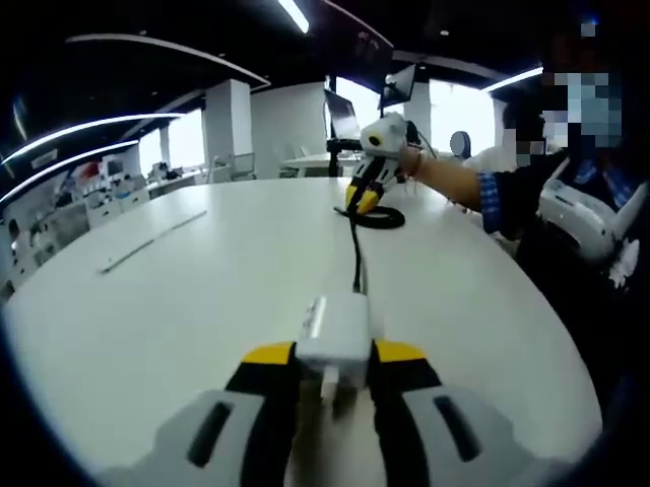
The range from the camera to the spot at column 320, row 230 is 30.7 centimeters.
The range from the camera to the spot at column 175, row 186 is 235.3 centimeters.
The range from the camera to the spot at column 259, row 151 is 487.8 centimeters.
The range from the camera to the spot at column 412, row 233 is 28.6 centimeters.
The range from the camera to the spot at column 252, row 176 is 324.3 centimeters.
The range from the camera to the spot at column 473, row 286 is 16.8 centimeters.
